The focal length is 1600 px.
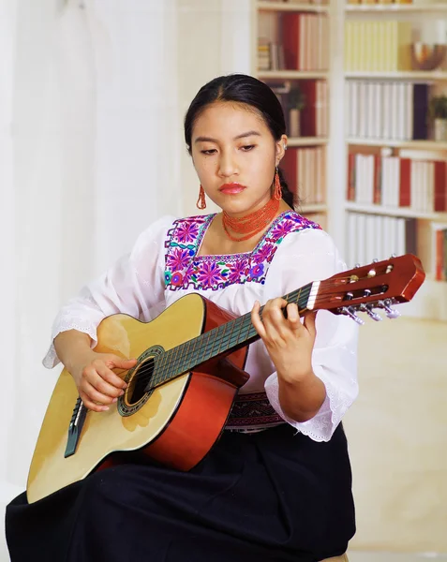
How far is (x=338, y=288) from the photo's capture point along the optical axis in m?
2.29

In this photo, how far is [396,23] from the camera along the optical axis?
633 centimetres

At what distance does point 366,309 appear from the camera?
7.52ft

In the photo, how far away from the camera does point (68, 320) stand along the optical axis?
3.30 metres

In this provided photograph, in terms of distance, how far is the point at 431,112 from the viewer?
6378 millimetres

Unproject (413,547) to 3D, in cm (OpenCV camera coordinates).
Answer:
(55, 77, 462)

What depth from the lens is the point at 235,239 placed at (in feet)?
10.3

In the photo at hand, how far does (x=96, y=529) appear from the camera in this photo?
8.24 ft

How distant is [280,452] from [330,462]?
117 millimetres

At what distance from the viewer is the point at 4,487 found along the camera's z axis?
5429 millimetres

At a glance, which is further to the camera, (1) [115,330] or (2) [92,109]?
(2) [92,109]

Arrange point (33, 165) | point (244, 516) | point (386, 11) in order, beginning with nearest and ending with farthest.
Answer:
point (244, 516), point (33, 165), point (386, 11)

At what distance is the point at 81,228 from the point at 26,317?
370mm

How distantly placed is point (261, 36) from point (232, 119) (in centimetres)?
354

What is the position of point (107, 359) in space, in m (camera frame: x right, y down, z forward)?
(-0.22, 0.15, 2.99)

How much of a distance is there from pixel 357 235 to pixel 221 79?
395cm

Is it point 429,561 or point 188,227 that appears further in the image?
point 429,561

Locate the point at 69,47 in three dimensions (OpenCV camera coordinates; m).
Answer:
(-0.52, -0.80, 5.46)

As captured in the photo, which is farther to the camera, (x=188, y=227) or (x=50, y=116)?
(x=50, y=116)

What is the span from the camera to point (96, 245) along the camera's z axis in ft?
18.6

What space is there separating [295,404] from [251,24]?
365 centimetres

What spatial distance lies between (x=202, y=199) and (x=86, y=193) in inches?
91.1

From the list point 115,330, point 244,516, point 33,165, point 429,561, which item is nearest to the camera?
point 244,516
